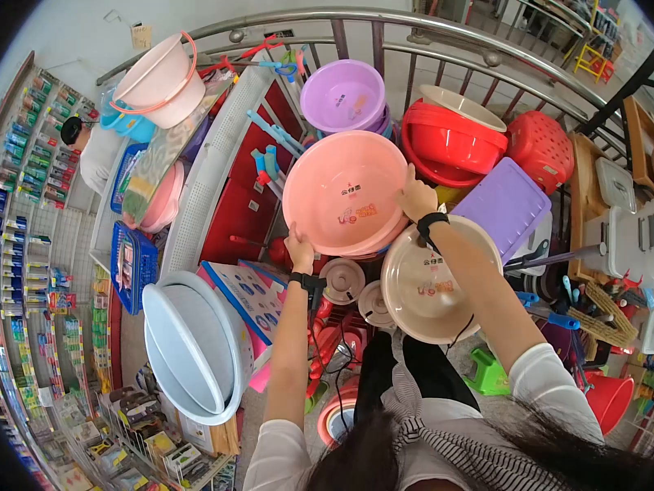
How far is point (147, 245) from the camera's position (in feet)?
2.070

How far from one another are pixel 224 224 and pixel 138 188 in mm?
403

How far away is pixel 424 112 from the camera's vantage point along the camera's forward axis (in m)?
0.724

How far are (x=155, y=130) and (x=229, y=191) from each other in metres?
0.463

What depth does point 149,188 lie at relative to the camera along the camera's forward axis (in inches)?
28.26

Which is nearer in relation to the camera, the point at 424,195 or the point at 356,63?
the point at 424,195

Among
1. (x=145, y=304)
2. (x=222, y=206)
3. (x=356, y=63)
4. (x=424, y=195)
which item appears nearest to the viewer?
(x=424, y=195)

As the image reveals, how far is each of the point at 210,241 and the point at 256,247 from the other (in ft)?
1.197

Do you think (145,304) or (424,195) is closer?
(424,195)

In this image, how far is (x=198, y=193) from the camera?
2.644 ft

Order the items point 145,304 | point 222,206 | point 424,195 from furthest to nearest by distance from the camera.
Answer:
point 222,206
point 145,304
point 424,195

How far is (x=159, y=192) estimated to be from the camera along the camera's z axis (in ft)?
2.427

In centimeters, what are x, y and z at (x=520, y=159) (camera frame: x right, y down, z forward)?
(74.4, -33.0, 71.0)

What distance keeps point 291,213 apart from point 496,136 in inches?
27.58

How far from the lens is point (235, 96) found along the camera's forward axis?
79.0 centimetres

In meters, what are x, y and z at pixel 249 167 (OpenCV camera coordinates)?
(-0.340, -0.338, 1.025)

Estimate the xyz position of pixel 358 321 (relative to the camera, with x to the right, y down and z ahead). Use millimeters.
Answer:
(166, 410, 1301)

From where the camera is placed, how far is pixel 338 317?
1.318 meters

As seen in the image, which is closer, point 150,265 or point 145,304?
point 145,304

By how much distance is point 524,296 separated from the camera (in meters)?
0.500

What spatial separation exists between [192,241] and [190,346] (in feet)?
1.861

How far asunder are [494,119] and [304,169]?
71.0 cm

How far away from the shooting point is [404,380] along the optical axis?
411mm
